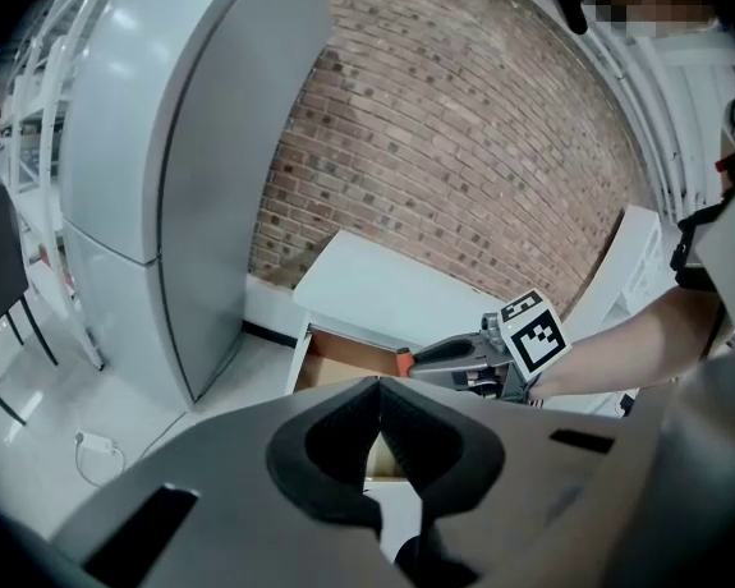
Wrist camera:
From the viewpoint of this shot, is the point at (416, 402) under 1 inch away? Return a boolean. False
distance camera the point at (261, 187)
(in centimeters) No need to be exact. Its depth is about 65 centimeters.
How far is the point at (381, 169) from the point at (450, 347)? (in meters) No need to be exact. Looks like 0.75 meters.
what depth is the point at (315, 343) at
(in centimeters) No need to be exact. 47 centimeters.
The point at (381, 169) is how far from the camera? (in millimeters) Somewhere near 711 millimeters.
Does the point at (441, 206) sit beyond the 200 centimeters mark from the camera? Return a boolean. False
